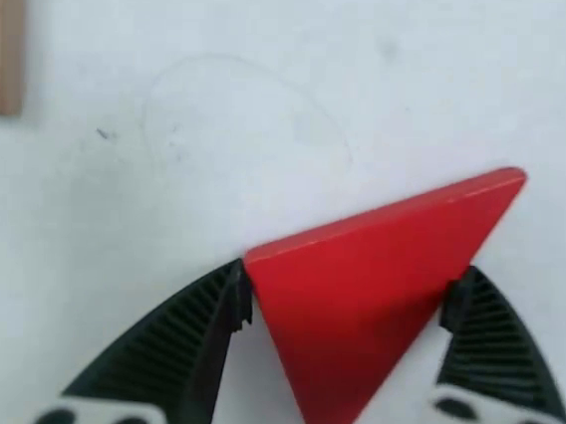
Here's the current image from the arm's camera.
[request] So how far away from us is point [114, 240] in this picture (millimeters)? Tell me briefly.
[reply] Around 133 mm.
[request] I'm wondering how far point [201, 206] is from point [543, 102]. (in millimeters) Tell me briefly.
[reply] Straight line: 93 mm.
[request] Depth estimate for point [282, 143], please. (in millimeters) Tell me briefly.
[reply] Close to 120 mm.
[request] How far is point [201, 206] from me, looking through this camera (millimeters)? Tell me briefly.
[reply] 128 mm or so.
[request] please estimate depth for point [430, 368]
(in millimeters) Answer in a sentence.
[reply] I'd estimate 146 mm.
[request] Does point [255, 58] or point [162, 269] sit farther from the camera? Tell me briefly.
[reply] Probably point [162, 269].
